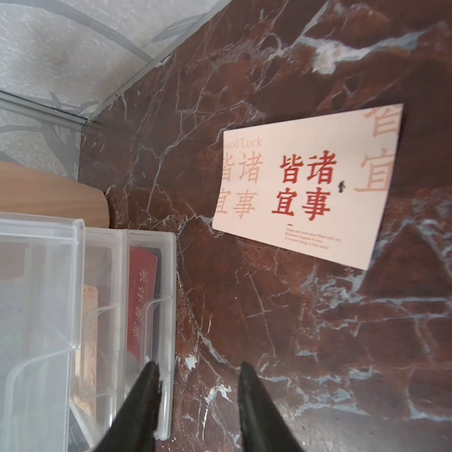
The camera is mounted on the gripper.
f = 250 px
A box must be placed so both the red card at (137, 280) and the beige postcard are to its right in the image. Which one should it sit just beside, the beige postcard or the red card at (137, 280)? the red card
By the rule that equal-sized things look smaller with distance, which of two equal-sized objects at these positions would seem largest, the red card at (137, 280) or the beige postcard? the beige postcard
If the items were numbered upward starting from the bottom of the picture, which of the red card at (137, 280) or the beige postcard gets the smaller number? the red card
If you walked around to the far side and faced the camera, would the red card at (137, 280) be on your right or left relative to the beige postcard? right
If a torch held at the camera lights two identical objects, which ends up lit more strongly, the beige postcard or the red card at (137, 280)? the beige postcard
